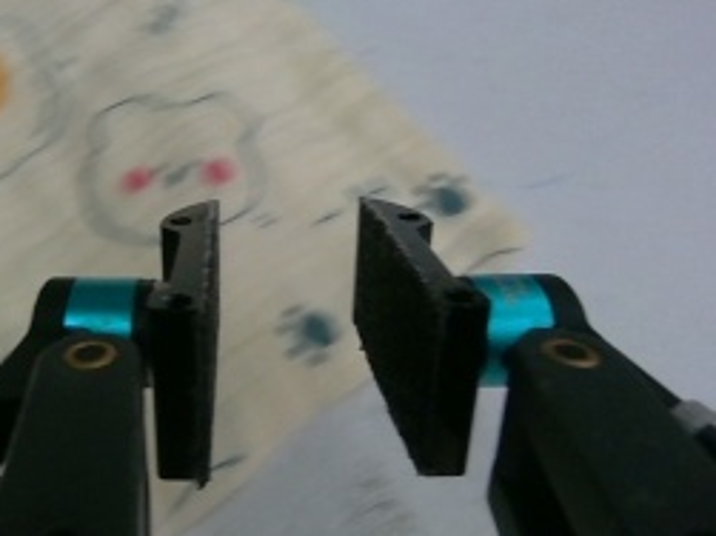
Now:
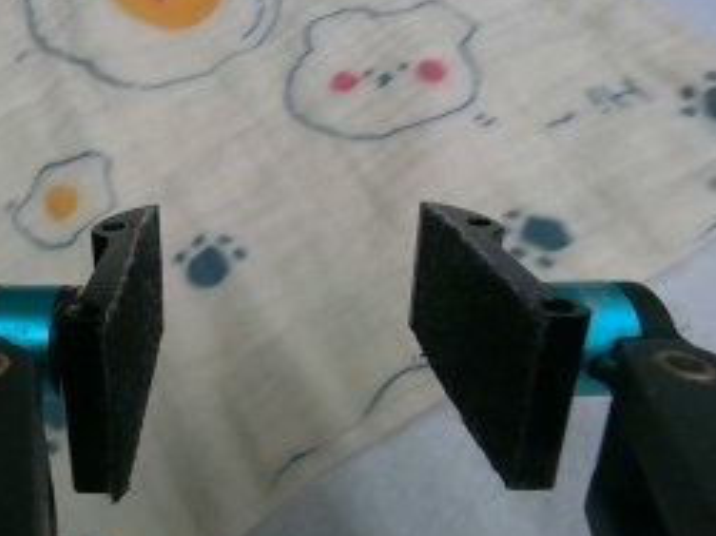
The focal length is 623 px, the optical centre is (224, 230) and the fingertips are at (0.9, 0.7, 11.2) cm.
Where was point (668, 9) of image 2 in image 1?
[407, 115]
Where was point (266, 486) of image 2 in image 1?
out of view
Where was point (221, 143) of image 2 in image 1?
[25, 253]
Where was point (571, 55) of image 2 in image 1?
[332, 156]
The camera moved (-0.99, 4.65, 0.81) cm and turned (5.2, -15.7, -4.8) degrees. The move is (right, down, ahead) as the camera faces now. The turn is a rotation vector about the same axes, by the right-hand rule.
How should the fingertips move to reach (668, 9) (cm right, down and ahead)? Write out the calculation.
In image 1: (407, 115)
Lens distortion: small
With the camera's turn undone = (407, 115) rotated by (-5.2, 15.7, 4.8) degrees = (619, 187)
Disparity in y = 187 - 9 = 178 px
Pixels from centre = 187 - 230 = -43 px
Depth = (focal length * move down - pixels from centre * move ahead) / disparity = (623 * 4.65 - (-43) * 0.81) / 178 = (2896.95 - (-34.83)) / 178 = 2931.78 / 178 = 16.5 cm
Right of the camera = (x - centre x) * depth / focal length = (668 - 224) * 16.5 / 623 = 11.8 cm
Down from the camera = (y - centre y) * depth / focal length = (9 - 230) * 16.5 / 623 = -5.9 cm
Offset = (right, down, depth) - fingertips = (11.8, -5.9, 16.5) - (0.9, 0.7, 11.2) = (10.9, -6.6, 5.3) cm
Between the fingers? no
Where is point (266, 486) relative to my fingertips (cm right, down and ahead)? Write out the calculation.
In image 1: out of view, so can't triangulate
Depth ~ 12.3 cm
Right of the camera = (x - centre x) * depth / focal length = (266 - 224) * 12.3 / 623 = 0.8 cm
Down from the camera = (y - centre y) * depth / focal length = (486 - 230) * 12.3 / 623 = 5.1 cm
Offset = (right, down, depth) - fingertips = (0.8, 5.1, 12.3) - (0.9, 0.7, 11.2) = (-0.1, 4.4, 1.1) cm
Between the fingers? no
